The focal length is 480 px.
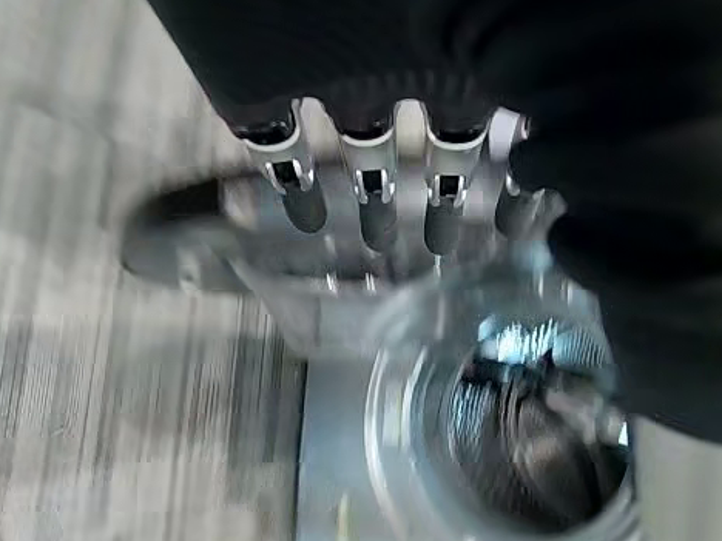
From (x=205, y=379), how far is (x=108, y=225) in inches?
9.71

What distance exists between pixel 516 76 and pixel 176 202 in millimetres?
284

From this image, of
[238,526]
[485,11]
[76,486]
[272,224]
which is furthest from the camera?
[238,526]

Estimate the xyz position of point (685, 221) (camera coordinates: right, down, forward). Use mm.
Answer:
(36, -6, 51)

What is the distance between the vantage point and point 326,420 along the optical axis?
732mm

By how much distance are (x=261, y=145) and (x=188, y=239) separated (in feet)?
0.571

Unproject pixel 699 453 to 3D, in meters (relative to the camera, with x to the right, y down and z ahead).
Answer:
(0.053, 0.029, 0.069)

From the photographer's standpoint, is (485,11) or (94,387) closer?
(485,11)

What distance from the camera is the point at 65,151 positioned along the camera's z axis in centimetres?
66.2

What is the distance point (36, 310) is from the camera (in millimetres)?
619

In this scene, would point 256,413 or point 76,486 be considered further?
point 256,413

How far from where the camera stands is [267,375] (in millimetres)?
813

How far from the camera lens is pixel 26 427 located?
59.7 centimetres

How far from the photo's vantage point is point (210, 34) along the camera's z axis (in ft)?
0.345

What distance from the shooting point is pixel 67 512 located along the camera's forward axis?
0.611 m

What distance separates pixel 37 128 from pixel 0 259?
0.163 m

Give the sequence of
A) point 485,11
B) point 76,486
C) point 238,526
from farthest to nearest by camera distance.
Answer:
point 238,526, point 76,486, point 485,11

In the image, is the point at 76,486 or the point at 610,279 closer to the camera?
the point at 610,279

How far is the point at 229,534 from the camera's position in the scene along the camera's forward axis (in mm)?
739

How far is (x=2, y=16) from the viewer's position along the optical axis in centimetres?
63.7

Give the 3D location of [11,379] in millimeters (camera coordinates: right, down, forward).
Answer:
(-393, 127, 593)

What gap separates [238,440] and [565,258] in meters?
0.779

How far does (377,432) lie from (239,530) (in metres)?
0.288
